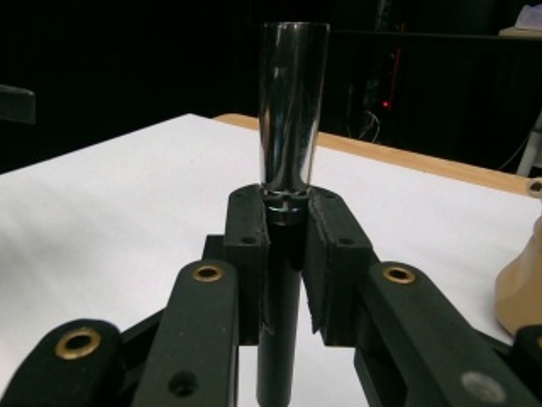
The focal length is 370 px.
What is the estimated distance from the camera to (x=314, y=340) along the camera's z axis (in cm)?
22.0

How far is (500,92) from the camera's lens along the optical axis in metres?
1.55

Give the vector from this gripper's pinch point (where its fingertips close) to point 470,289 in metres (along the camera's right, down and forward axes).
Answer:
(0.132, 0.052, 0.143)

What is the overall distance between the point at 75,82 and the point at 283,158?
1.19 meters

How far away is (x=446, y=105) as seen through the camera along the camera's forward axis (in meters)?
1.58

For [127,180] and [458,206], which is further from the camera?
[127,180]

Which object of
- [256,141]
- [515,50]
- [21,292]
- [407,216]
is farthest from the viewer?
[515,50]

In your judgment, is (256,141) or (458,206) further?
(256,141)

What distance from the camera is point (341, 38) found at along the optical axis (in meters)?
1.17

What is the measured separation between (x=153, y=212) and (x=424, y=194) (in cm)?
26.7

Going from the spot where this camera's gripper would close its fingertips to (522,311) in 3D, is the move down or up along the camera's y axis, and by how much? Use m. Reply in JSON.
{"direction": "down", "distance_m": 0.052}

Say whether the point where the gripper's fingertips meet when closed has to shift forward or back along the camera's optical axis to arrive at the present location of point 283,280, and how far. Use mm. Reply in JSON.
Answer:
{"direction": "back", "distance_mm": 23}

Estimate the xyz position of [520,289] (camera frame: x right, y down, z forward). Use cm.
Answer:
(13.5, 4.6, 20.6)

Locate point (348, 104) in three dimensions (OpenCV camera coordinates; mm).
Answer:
(328, -426, 1601)

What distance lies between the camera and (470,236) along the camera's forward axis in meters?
0.31

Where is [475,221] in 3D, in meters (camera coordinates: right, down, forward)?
(0.177, 0.015, 0.330)

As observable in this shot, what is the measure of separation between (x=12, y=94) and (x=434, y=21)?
170.2 centimetres

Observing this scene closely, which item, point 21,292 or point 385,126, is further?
point 385,126

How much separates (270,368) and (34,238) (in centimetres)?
30.0

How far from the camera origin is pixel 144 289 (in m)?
0.26

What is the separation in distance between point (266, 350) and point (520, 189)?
1.365 ft

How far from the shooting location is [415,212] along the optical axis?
1.130 ft

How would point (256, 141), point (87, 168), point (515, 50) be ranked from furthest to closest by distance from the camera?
1. point (515, 50)
2. point (256, 141)
3. point (87, 168)

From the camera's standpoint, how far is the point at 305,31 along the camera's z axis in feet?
0.24

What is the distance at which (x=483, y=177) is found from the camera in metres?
0.45

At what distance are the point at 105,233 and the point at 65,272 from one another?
0.05m

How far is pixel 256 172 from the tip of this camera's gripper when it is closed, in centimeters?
31.6
